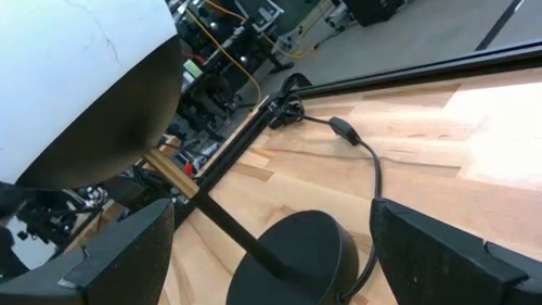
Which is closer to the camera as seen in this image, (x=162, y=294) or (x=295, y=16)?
(x=162, y=294)

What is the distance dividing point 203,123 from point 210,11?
4.346ft

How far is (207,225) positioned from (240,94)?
4075 millimetres

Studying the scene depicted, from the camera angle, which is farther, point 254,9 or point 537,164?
point 254,9

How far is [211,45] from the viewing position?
4186 millimetres

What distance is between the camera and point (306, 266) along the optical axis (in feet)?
1.100

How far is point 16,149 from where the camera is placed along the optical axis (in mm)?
211

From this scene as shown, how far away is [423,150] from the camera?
37.9 cm

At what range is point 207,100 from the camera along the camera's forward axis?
4190 millimetres

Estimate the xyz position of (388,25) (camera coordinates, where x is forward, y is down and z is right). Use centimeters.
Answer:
(347.5, -121.3, 111.7)

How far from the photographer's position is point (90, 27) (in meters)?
0.224

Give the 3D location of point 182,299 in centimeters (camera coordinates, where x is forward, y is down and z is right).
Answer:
(51.4, 21.9, -13.3)

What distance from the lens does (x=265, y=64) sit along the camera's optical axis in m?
4.703

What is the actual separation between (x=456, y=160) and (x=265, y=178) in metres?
0.333

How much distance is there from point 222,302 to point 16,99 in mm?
337

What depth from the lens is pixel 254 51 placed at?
4.425 meters

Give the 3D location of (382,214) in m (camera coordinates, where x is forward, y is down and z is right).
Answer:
(0.112, 0.019, 0.034)

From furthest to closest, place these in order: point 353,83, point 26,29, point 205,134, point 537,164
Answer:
point 205,134, point 353,83, point 537,164, point 26,29

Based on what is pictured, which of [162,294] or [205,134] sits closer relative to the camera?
[162,294]

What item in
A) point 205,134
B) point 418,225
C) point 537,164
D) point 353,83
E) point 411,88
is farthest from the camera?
point 205,134

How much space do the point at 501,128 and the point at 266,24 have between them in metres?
4.422

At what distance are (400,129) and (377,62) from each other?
2785mm

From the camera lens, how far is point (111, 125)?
0.243m
